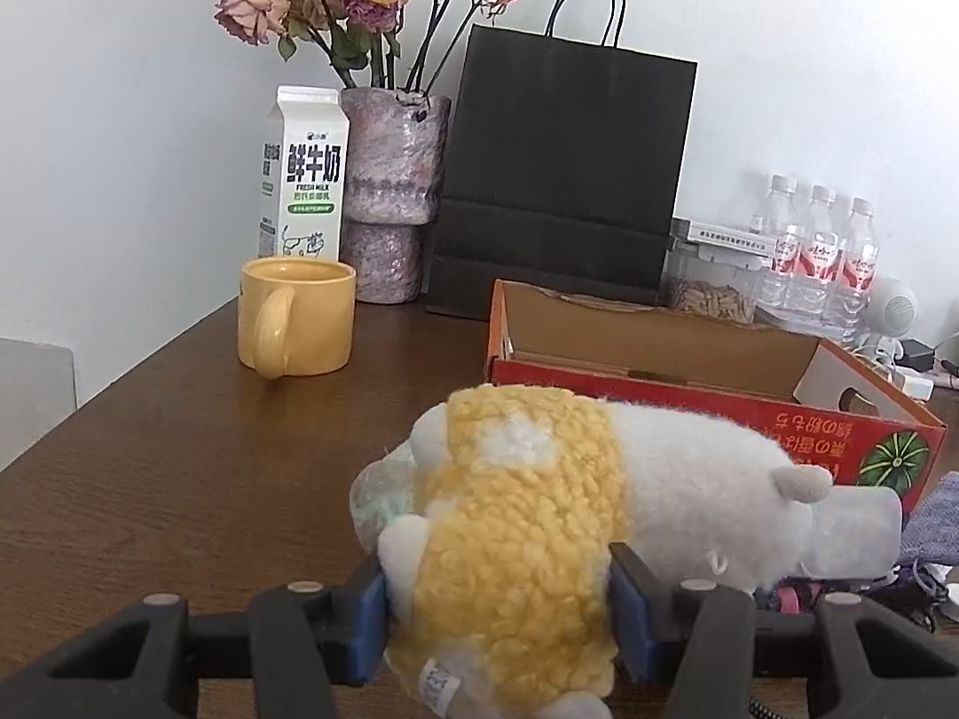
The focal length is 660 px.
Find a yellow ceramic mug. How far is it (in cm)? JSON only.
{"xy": [294, 304], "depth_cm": 47.5}
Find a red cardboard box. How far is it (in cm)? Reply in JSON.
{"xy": [564, 336], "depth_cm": 60.7}
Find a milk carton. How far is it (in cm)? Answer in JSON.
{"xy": [303, 156], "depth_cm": 61.8}
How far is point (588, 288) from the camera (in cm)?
72.8
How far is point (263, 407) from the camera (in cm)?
44.3
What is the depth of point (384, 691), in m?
0.229
